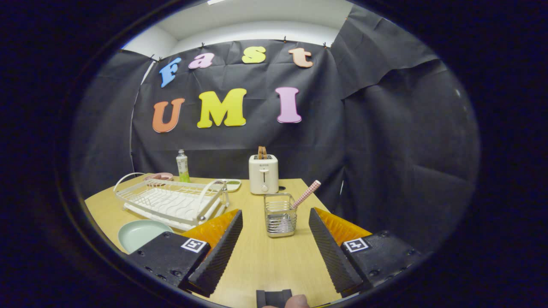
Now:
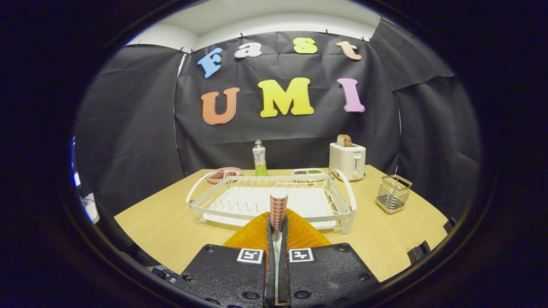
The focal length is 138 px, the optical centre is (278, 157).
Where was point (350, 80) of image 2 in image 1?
[291, 89]
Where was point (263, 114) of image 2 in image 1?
[199, 124]
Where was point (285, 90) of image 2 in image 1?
[221, 101]
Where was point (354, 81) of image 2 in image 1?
[295, 90]
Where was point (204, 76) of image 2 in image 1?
[161, 86]
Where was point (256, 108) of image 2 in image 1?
[195, 118]
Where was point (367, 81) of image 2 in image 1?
[313, 89]
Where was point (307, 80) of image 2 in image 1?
[244, 91]
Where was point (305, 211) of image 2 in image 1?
[186, 215]
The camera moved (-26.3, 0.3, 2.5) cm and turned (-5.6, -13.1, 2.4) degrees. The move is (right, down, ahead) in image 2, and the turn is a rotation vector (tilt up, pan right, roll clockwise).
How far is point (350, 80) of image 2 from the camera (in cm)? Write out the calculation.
Same point in image 1: (291, 89)
Lens distortion: too large to triangulate
Estimated depth ≈ 73.0 cm
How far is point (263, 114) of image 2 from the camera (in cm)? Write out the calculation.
Same point in image 1: (199, 124)
Lens distortion: too large to triangulate
Estimated depth ≈ 84.8 cm
